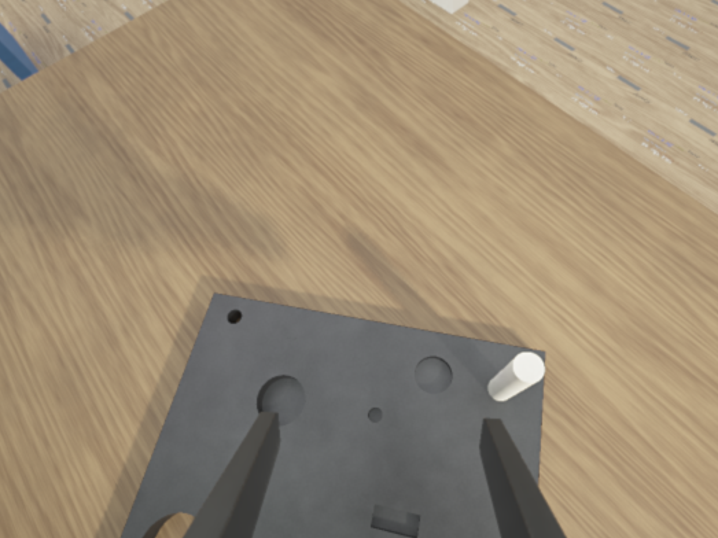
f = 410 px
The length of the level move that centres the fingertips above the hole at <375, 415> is 1.3cm.
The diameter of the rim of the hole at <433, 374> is 1.8cm.
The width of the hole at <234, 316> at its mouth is 0.8cm.
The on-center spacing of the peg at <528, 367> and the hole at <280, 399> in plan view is 10.5cm.
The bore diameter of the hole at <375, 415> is 0.7cm.
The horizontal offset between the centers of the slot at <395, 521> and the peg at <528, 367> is 7.5cm.
